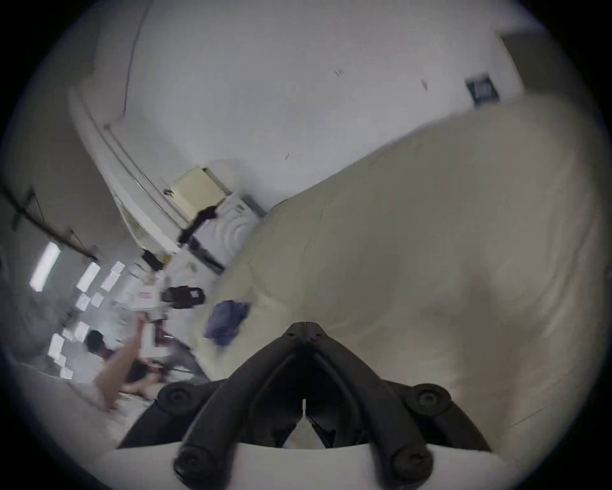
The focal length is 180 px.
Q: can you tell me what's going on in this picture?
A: a black gripper is held over a large cream cloth surface with a crumpled blue-purple cloth near its edge, next to a pale wall, with a cluttered room and a person blurred in the background.
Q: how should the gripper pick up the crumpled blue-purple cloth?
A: pinch a raised fold of it gently and lift slowly so it doesn't drag the fabric underneath.
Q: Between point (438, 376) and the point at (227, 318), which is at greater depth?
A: The point at (227, 318) is more distant.
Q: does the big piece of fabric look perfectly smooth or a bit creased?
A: it's a bit creased, with wrinkles showing along the right side.
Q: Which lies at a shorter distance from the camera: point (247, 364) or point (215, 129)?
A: Closer: point (247, 364)
